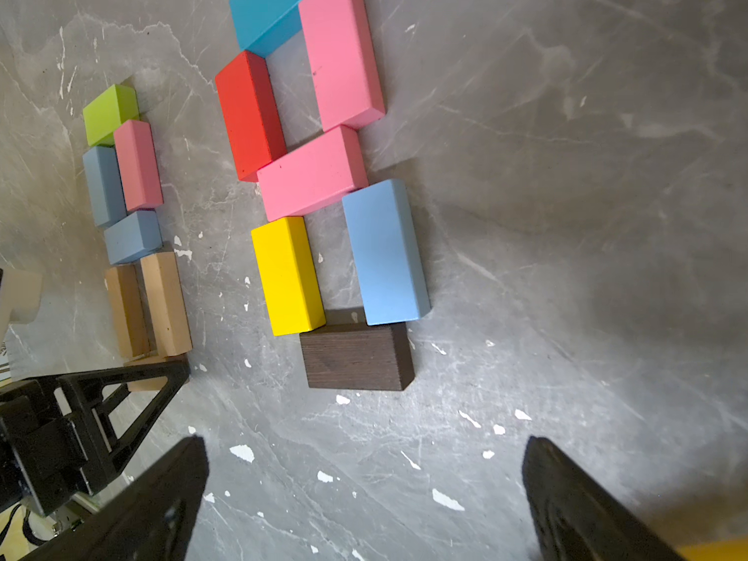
Prompt: How far does the arm still need to advance before the fingertips are even with the red block seen at (249, 108)?
Response: 0.140 m

Prompt: What is the lateral distance, with direction, from the gripper tips to the red block seen at (249, 108)?
Response: Left 0.062 m

Prompt: Can you confirm the pink block seen at (335, 25) lies to the right of the end effector? Write 1 for yes and 0 for no.
Response: 0

Prompt: From the tips of the fingers, how far forward along the approach axis is the pink block seen at (335, 25)?
Response: 0.121 m

